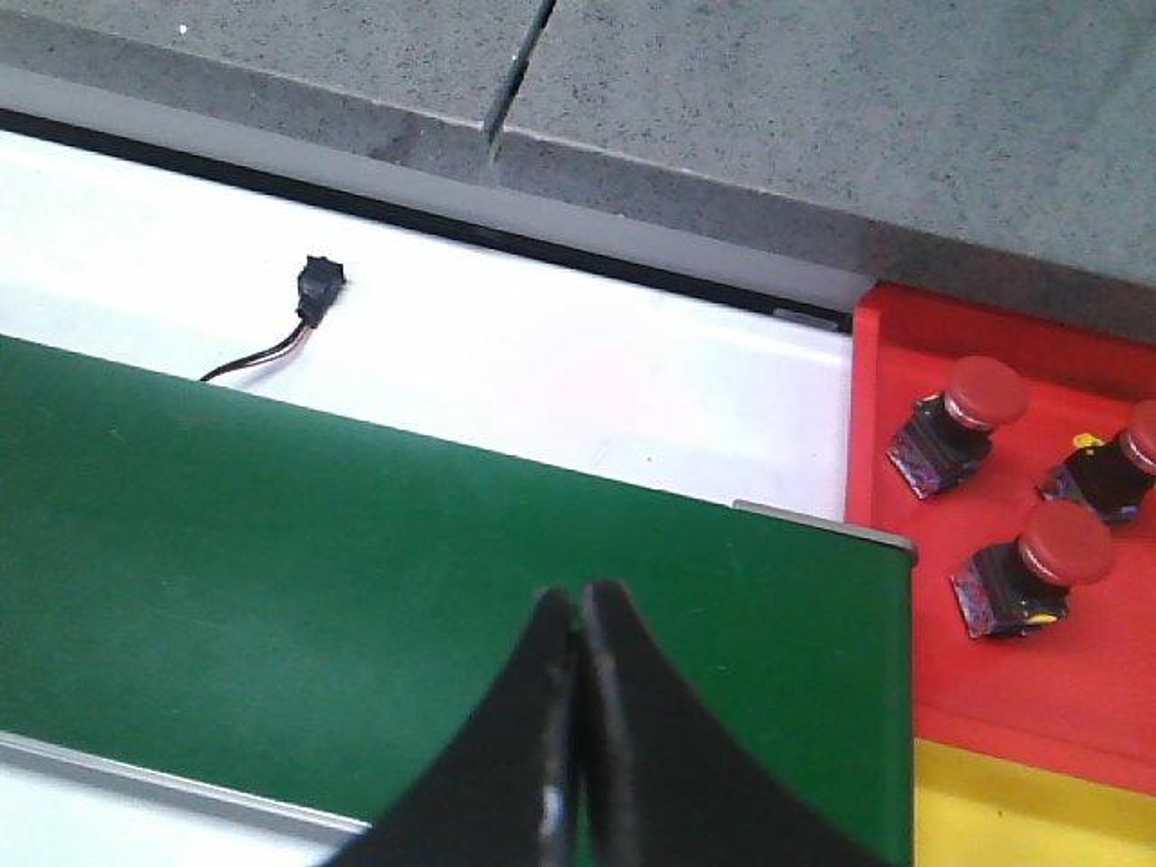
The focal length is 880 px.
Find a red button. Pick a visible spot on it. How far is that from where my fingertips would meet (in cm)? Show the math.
Where the fingertips would meet: at (589, 654), depth: about 11.7 cm
Red button: at (1066, 542), depth: about 36.8 cm
Forward = object depth - fingertip depth = 36.8 - 11.7 = 25.1 cm
Right of the fingertips: about 19.8 cm
Down from the fingertips: about 2.1 cm
Total distance = sqrt(forward^2 + right^2 + down^2) = sqrt(25.1^2 + 19.8^2 + 2.1^2) = 32.0 cm
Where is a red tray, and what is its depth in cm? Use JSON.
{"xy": [1057, 699], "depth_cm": 40.7}
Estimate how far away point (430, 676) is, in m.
0.32
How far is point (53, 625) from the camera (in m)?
0.32
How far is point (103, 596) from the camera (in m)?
0.33
